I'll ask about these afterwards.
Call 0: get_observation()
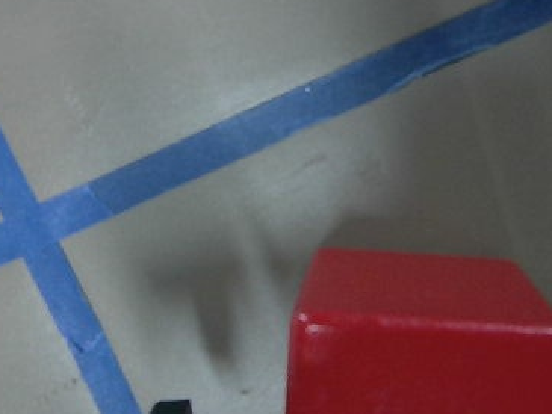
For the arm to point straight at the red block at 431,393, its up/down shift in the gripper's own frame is 2.1 cm up.
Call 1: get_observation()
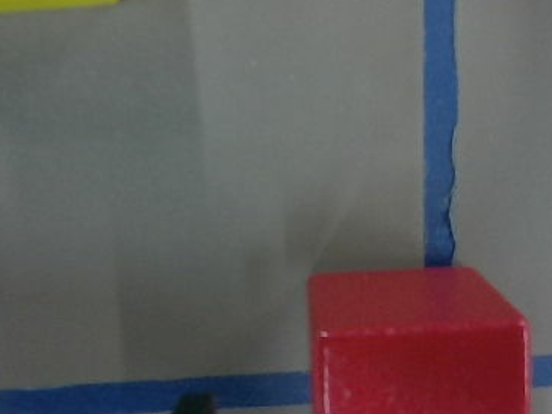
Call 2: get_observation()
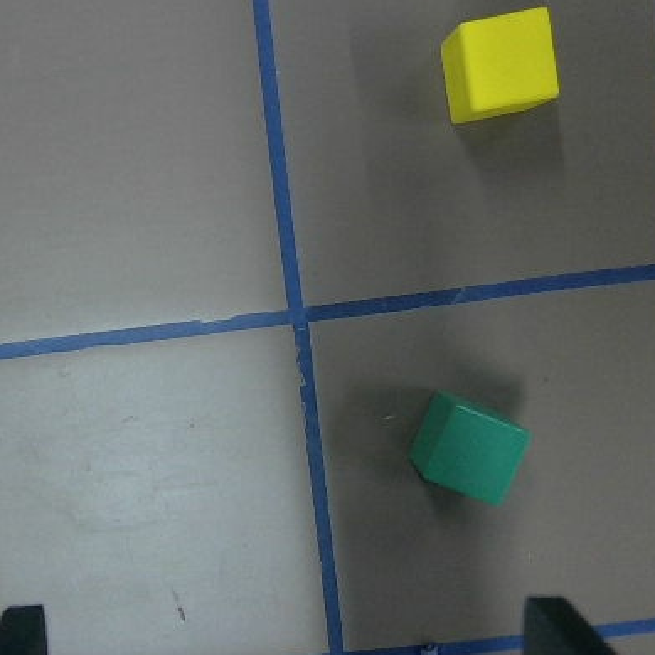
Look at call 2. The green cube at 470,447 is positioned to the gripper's right.
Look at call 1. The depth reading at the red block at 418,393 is 15.8 cm.
